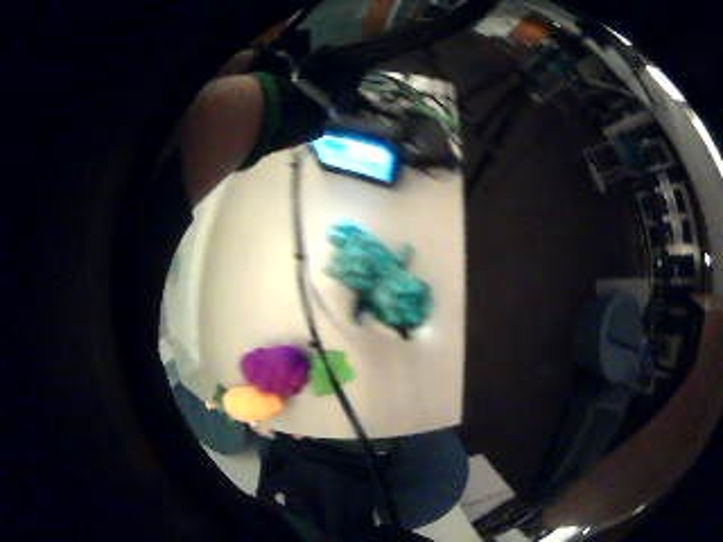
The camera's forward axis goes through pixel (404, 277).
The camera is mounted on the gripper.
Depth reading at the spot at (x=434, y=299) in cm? 26
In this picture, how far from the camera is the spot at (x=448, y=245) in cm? 25
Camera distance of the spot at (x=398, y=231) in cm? 24
